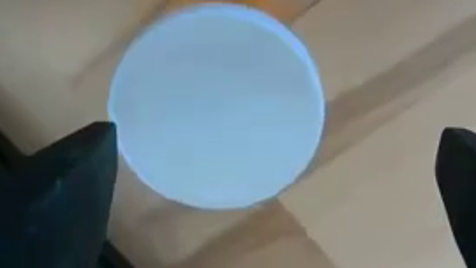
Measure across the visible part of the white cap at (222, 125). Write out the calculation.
Physical size ≈ 4.4 cm
Endpoints: (186, 9), (248, 204)
Size in pixels = sqrt((248 - 186)^2 + (204 - 9)^2) = 205 px
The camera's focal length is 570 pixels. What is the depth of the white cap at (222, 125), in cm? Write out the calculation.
Depth = focal length * physical size / size in pixels = 570 * 4.4 / 205 = 12.2 cm
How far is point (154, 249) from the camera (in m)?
0.20
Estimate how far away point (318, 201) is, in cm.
19.8
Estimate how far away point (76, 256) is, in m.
0.08
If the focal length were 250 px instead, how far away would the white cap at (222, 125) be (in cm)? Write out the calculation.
Depth = focal length * physical size / size in pixels = 250 * 4.4 / 205 = 5.4 cm
